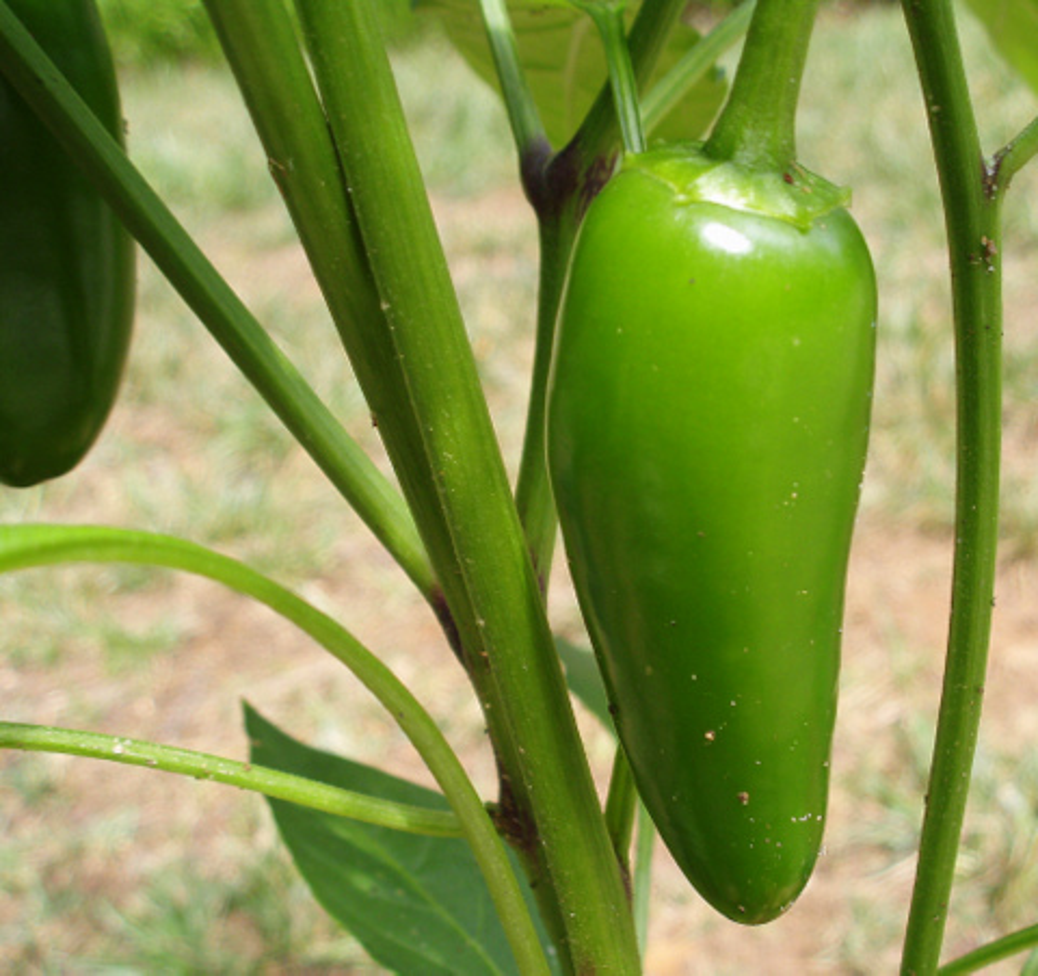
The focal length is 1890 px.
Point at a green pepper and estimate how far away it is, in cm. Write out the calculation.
Position in the image: (716, 496)
Edges: (697, 146), (736, 918)
Size in the image = √((736 - 697)² + (918 - 146)²) = 773 px
Physical size ≈ 7.3 cm
Depth = focal length · physical size / size in the image = 1890 · 7.3 / 773 = 17.8 cm
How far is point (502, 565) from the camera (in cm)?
18.5
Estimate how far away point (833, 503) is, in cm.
18.2
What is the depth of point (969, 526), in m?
0.187
